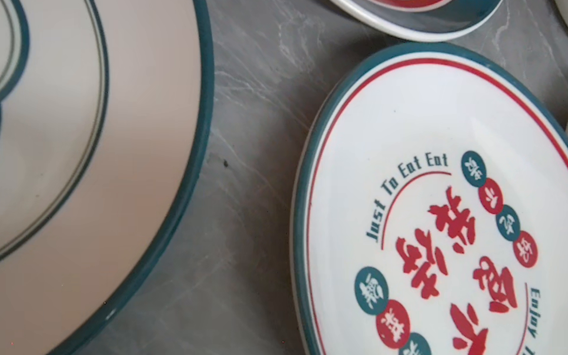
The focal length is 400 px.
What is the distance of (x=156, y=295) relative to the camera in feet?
0.435

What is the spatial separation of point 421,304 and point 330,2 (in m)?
0.141

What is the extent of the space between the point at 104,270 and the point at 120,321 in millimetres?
25

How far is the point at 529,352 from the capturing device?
20.6 centimetres

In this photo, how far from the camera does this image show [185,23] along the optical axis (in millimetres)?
136

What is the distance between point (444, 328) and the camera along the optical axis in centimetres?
18.4

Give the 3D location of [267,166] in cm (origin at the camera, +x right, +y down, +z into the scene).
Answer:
(-0.8, -0.4, 16.6)

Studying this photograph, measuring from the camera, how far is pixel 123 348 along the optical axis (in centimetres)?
12.4

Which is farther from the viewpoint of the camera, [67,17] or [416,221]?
[416,221]

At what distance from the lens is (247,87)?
6.60 inches

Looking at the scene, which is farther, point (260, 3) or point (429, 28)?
point (429, 28)

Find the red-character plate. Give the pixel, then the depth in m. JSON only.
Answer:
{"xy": [458, 280], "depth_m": 0.197}

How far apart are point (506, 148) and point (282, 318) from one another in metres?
0.164

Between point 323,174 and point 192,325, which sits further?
point 323,174

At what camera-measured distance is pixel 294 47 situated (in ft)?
0.605

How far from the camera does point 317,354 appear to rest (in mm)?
128

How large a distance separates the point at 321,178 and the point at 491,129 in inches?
5.02

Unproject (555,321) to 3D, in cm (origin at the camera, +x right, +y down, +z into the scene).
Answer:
(14.6, 7.4, 22.1)
